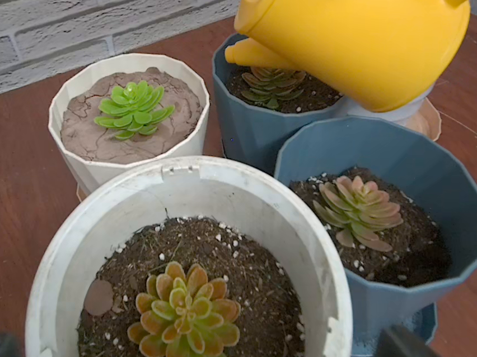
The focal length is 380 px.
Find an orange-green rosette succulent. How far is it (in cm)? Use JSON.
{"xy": [185, 328], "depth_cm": 21.0}
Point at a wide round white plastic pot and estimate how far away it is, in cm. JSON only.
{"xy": [218, 189], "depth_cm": 26.3}
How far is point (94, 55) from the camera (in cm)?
62.0
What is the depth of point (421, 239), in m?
0.275
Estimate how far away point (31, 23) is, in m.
0.544
